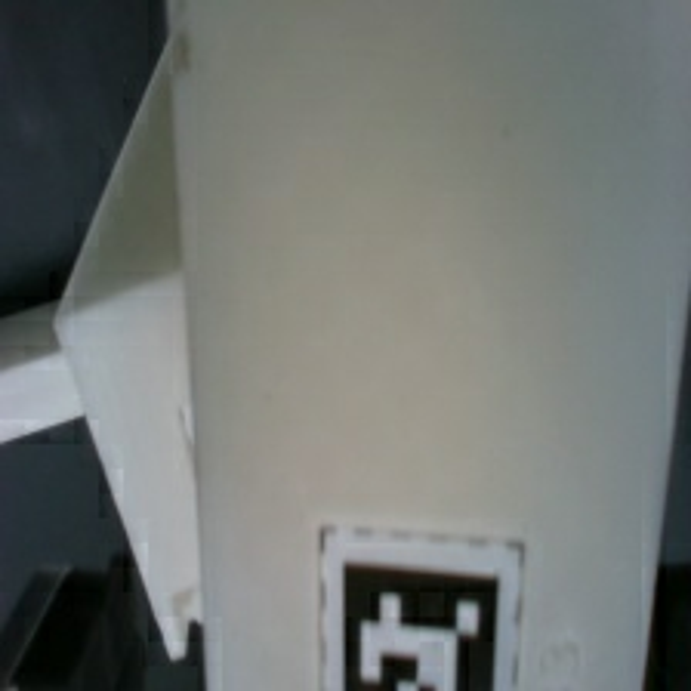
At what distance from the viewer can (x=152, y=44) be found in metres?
0.202

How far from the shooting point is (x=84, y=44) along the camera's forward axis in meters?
0.199

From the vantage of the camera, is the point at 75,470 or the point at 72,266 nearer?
the point at 72,266

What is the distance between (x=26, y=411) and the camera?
9.00 inches

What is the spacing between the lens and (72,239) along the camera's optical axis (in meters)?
0.224

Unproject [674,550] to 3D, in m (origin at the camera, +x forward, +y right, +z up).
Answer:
(0.332, 0.220, -0.081)

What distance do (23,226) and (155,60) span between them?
77mm

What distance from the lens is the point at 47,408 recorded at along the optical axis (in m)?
0.231

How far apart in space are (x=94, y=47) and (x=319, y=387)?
17.7cm

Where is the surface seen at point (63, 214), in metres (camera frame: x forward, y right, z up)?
(0.220, -0.129, 0.032)

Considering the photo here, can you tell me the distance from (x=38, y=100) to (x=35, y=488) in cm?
12.3

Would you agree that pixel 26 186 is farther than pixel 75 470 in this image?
No

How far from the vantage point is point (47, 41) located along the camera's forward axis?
198 mm

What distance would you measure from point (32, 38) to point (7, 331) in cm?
7.9

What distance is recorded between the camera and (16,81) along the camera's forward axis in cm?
20.1

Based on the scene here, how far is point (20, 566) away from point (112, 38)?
18.7 centimetres

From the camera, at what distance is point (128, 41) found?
0.201 meters

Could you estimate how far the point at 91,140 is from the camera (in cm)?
21.1

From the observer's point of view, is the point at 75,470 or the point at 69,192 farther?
the point at 75,470

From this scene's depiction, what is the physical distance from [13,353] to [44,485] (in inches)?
2.22

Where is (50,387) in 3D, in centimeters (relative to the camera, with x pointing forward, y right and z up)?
(22.8, -14.0, -1.2)
